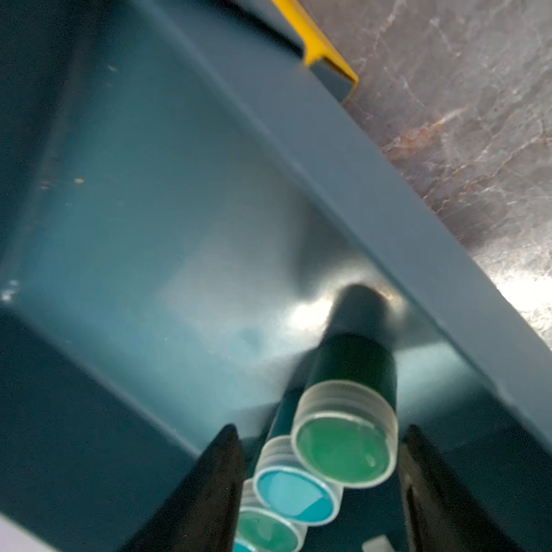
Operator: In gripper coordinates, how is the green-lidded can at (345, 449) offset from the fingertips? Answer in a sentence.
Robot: My fingers reach the green-lidded can at (345, 449) once I move 0.9 centimetres right, 0.4 centimetres down and 0.2 centimetres forward.
